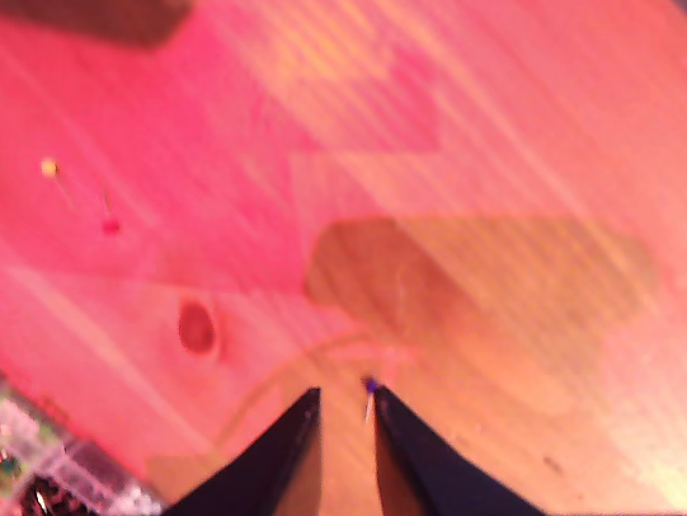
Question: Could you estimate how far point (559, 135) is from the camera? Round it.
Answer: Point (559, 135) sits about 6 inches away.

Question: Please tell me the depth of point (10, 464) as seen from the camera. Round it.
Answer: Looks like 7 inches.

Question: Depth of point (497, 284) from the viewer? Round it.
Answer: Roughly 6 inches.

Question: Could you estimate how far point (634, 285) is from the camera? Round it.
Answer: Close to 6 inches.

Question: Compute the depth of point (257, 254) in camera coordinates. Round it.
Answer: Its depth is about 6 inches.

